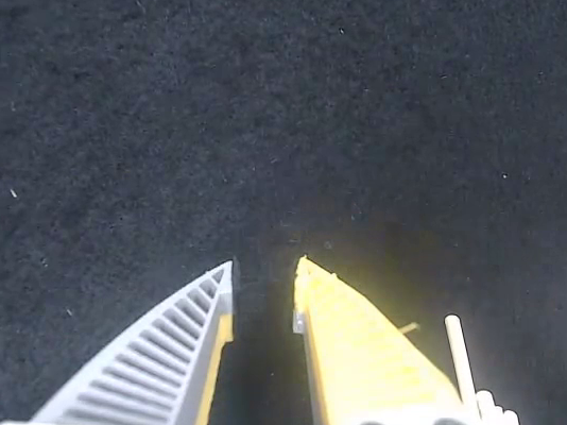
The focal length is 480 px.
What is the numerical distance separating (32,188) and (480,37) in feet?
0.637

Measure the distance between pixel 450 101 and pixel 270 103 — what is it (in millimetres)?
82

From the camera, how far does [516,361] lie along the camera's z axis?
8.03 inches

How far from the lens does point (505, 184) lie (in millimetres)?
213

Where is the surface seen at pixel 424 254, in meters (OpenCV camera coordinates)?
(0.057, 0.017, 0.195)

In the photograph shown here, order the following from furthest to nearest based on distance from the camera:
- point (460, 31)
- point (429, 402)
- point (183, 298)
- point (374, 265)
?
point (460, 31) → point (374, 265) → point (183, 298) → point (429, 402)

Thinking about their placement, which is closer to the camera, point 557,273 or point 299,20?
point 299,20

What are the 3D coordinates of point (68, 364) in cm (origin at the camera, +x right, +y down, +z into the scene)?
(-6.7, 4.7, 15.2)

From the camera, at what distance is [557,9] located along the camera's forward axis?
0.236m

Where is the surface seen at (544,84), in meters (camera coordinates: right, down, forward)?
(0.123, -0.060, 0.227)

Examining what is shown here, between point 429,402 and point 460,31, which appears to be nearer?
point 429,402

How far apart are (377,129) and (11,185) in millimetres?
133

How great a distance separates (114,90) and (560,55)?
205mm

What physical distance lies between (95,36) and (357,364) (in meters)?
0.139

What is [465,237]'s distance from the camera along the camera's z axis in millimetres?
203

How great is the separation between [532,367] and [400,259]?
77 millimetres

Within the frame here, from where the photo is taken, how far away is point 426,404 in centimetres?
8.2

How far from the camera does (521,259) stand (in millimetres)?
211

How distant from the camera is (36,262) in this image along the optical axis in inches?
6.00

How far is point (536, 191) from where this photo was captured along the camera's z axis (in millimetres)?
218

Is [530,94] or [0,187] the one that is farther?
[530,94]

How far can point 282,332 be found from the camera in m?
0.173

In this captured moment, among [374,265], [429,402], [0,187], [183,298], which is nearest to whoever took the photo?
[429,402]
